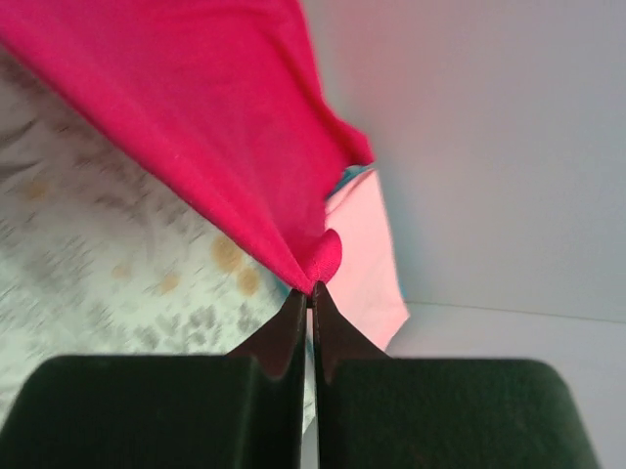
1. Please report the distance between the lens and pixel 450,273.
around 58.0 cm
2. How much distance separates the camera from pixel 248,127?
around 38.9 cm
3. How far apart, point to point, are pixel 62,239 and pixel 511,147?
around 45.1 cm
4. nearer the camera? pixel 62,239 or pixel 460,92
pixel 62,239
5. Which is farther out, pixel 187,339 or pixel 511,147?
pixel 511,147
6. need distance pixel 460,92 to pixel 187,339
around 39.3 cm
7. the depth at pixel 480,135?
around 45.3 cm
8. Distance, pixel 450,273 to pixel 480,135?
around 21.6 cm
